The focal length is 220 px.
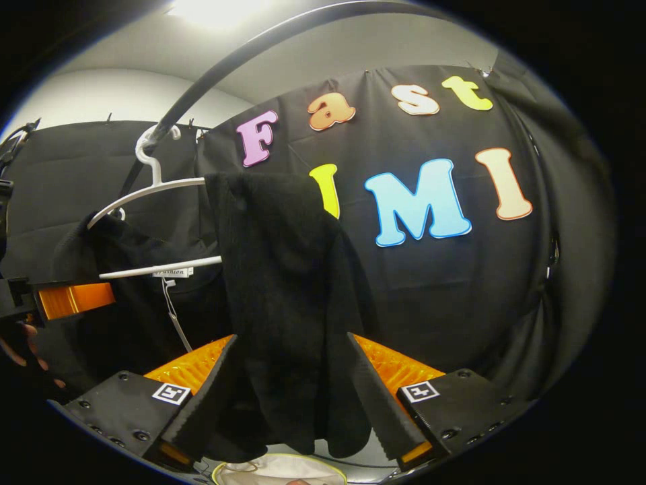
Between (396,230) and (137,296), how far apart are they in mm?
712

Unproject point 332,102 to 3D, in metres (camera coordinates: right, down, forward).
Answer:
(0.071, -0.735, 0.807)

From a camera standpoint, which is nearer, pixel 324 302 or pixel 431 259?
pixel 324 302

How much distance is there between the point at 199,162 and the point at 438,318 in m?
1.482

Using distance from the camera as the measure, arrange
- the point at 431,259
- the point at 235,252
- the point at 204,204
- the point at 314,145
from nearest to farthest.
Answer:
the point at 235,252
the point at 431,259
the point at 314,145
the point at 204,204

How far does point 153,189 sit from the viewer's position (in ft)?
0.526

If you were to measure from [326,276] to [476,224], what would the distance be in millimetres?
637

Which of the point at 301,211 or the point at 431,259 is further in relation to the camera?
the point at 431,259

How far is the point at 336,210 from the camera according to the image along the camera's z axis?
0.803 m

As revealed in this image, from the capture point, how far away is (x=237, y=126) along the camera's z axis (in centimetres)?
99.1

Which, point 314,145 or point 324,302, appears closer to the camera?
point 324,302

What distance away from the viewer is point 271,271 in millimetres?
185

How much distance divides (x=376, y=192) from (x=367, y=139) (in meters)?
0.255

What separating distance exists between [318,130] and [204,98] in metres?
2.258

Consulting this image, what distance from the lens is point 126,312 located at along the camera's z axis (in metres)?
0.154

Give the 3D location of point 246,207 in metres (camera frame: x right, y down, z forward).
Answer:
(-0.068, -0.037, 0.184)

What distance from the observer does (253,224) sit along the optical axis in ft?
0.605

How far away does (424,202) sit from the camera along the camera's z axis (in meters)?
0.659

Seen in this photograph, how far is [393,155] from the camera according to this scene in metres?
0.711

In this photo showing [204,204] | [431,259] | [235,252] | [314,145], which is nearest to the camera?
[235,252]

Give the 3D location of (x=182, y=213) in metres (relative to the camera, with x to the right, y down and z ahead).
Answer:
(-0.742, -0.181, 0.959)

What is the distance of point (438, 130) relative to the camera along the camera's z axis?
629 millimetres

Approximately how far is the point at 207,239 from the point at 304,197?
98.3cm
